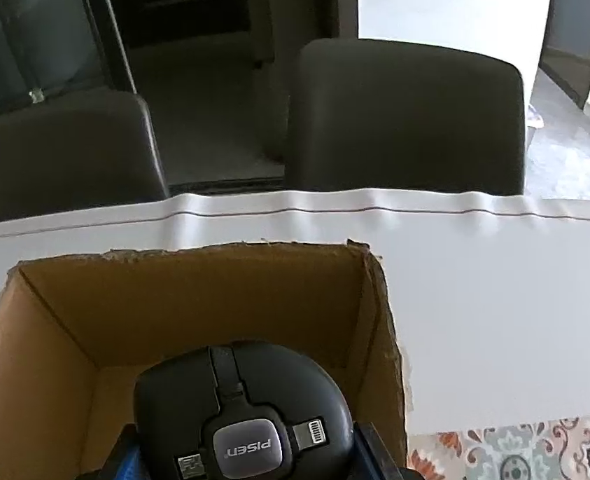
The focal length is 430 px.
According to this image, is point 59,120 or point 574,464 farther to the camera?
point 59,120

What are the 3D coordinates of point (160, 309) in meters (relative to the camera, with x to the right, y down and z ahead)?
(-0.091, 0.046, 0.279)

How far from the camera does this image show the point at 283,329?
0.296 meters

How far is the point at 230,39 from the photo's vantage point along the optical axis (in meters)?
2.896

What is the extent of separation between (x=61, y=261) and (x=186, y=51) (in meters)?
2.956

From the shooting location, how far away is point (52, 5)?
1.084 metres

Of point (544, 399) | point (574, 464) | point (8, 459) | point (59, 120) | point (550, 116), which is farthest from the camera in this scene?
point (550, 116)

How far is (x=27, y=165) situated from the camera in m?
0.536

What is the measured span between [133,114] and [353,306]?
1.295 feet

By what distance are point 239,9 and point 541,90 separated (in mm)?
2111

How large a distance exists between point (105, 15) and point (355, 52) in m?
0.950

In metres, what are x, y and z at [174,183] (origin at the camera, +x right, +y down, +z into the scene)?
(-0.481, -0.238, 1.706)

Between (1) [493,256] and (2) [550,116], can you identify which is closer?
(1) [493,256]

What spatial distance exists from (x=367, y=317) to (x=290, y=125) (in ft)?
1.578

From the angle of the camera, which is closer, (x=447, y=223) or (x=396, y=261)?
(x=396, y=261)

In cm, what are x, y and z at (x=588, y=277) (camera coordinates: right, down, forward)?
(34.2, 2.4, 41.6)

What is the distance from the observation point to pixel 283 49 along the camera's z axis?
1393mm

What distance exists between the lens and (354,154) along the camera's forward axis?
0.659m

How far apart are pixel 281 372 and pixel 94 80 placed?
1505mm

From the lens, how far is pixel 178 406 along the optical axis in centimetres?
9.3

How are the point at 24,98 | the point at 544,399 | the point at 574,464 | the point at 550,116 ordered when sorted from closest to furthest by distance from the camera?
the point at 574,464 < the point at 544,399 < the point at 24,98 < the point at 550,116

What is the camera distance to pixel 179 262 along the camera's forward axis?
0.806 ft

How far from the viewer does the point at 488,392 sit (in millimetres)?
329
